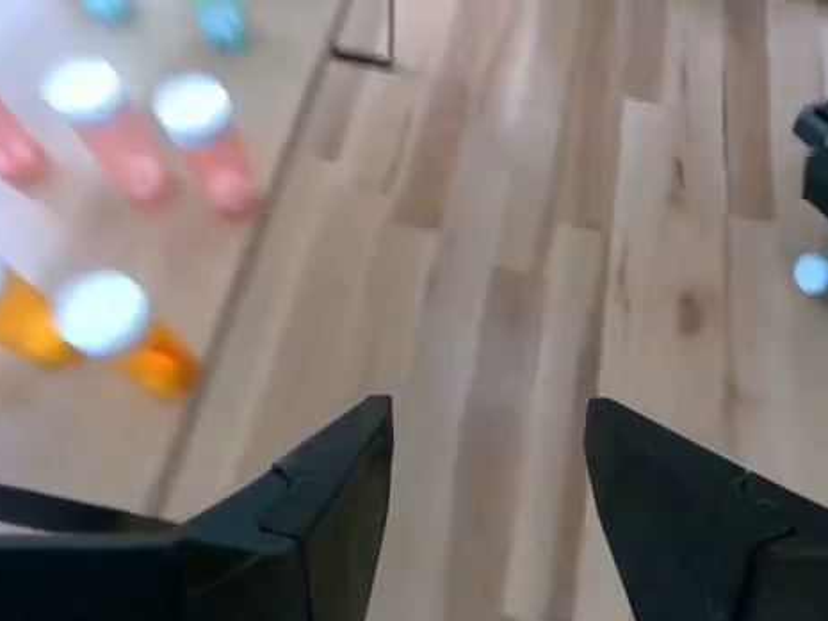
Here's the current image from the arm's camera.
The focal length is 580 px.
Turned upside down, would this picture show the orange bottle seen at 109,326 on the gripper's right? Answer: yes
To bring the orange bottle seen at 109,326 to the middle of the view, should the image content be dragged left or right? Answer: right
